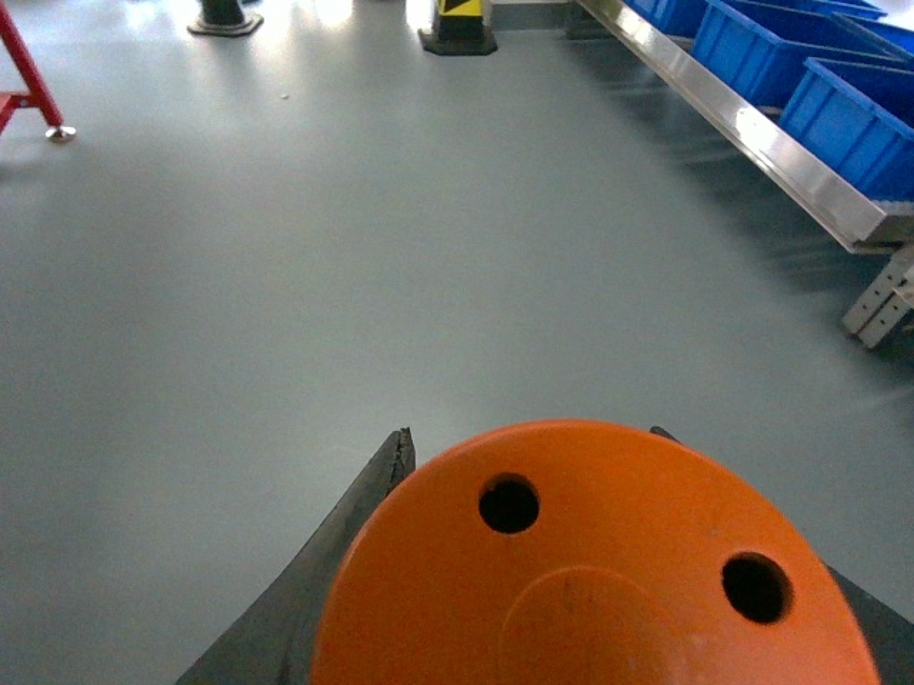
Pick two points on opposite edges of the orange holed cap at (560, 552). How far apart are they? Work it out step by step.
Actual span ~ 5.3 cm
Edge pixels: (349, 552), (811, 552)
Apparent span = 811 - 349 = 462 px
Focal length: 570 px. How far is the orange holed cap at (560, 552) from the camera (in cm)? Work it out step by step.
Depth = focal length * actual span / apparent span = 570 * 5.3 / 462 = 6.5 cm
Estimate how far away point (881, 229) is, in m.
1.238
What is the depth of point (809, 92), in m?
1.379
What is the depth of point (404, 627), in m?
0.062
